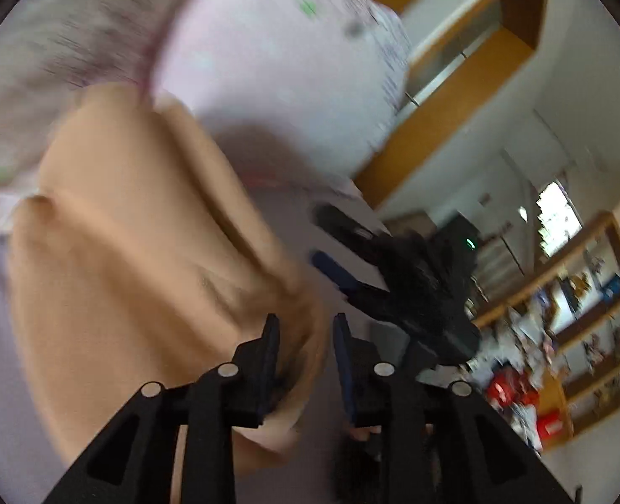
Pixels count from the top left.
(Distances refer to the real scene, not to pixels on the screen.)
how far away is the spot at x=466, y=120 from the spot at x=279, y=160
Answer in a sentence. As the crow flies, the spot at x=279, y=160 to the spot at x=466, y=120 is 1719 mm.
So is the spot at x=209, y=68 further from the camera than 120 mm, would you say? Yes.
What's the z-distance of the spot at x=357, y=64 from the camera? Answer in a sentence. The spot at x=357, y=64 appears at a camera distance of 236 mm.
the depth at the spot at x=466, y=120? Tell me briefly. The depth of the spot at x=466, y=120 is 1353 mm.
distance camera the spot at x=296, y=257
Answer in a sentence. In this image, the depth of the spot at x=296, y=257 is roughly 340 mm.
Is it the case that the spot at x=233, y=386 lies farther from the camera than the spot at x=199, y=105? No.
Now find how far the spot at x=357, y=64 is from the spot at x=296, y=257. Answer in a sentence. The vector from the spot at x=296, y=257 to the spot at x=357, y=64 has a length of 257 mm.
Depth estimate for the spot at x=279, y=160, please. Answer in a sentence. In camera coordinates, the spot at x=279, y=160 has a depth of 301 mm.
